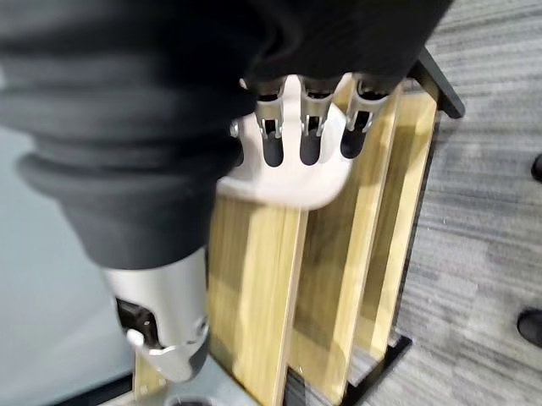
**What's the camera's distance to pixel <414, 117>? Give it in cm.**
Estimated at 51.7 centimetres.

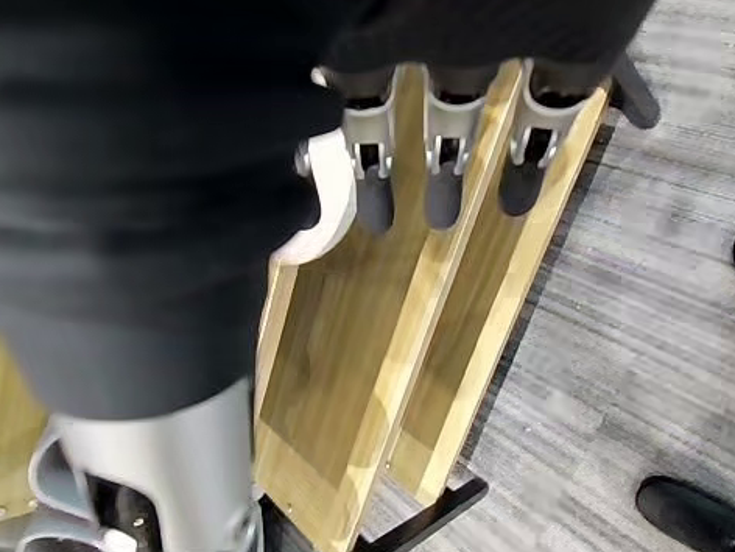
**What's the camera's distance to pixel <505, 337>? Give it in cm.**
Estimated at 59.5 centimetres.

